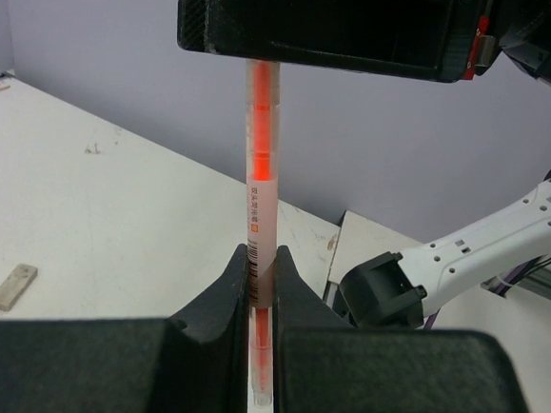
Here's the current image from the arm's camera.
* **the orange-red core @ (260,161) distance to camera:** 113 millimeters
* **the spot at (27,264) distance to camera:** 435 millimeters
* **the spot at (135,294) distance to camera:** 447 millimeters
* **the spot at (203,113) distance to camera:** 686 millimeters
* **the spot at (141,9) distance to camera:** 621 millimeters
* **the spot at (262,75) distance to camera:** 102 millimeters
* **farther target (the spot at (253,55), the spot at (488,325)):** the spot at (488,325)
